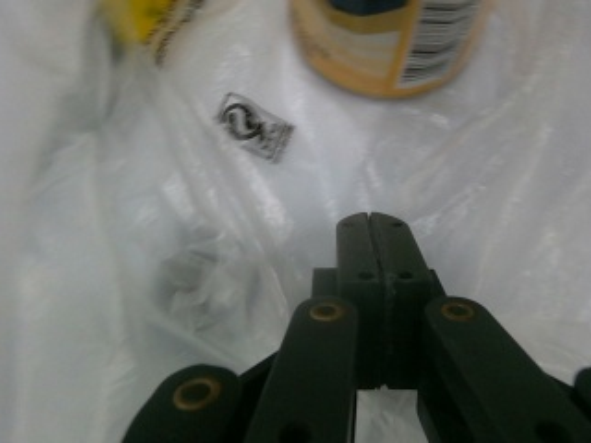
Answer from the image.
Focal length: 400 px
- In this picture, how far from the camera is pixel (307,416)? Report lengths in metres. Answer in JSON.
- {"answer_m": 0.050}
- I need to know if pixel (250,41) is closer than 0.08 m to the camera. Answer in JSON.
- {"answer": false}
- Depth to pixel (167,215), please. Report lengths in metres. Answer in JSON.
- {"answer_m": 0.162}
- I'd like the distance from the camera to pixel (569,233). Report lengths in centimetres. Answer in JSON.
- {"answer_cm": 15.0}
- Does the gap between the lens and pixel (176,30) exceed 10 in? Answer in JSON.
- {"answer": false}
